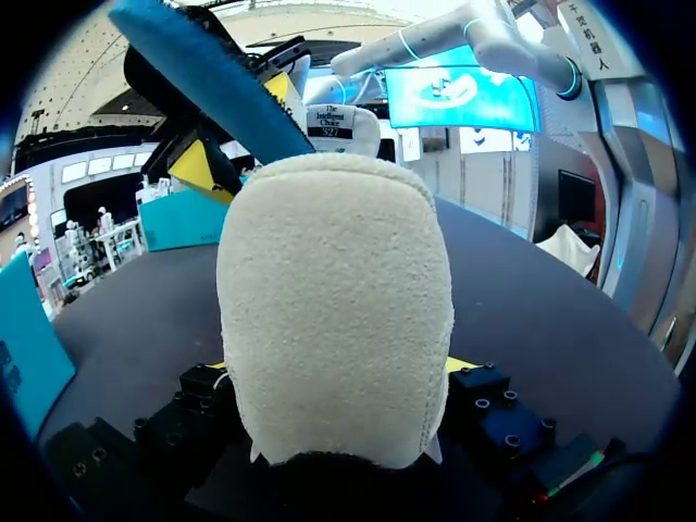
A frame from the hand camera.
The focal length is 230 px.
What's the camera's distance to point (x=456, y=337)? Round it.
Approximately 6 inches
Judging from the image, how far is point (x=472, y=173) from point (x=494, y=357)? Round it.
Approximately 183 inches
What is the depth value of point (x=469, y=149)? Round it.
Approximately 142 inches
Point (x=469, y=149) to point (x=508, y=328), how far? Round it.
Approximately 187 inches
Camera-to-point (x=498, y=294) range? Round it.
Approximately 8 inches
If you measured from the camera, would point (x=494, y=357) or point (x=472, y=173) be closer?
Point (x=494, y=357)
